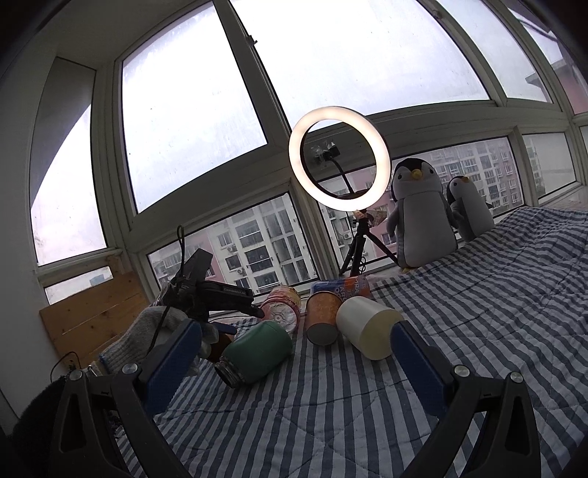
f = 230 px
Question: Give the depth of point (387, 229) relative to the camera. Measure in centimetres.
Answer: 59.0 cm

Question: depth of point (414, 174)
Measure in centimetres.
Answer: 49.6 cm

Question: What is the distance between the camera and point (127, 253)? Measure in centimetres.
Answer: 73.6 cm

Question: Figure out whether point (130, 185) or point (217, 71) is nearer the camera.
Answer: Point (217, 71)

